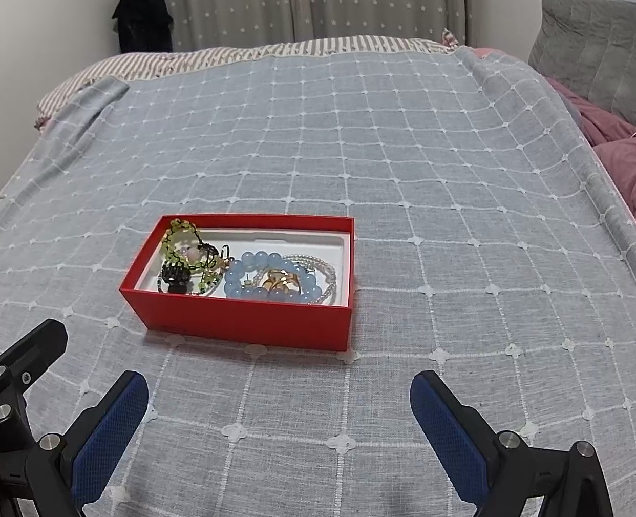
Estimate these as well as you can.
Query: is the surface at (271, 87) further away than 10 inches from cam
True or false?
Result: true
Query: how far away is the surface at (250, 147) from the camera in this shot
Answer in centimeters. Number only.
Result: 53.6
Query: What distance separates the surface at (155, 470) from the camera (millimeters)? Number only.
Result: 155
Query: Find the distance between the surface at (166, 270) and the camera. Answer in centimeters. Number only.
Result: 23.2
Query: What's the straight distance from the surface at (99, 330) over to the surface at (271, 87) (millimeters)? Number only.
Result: 700
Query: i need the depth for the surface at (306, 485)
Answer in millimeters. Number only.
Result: 156
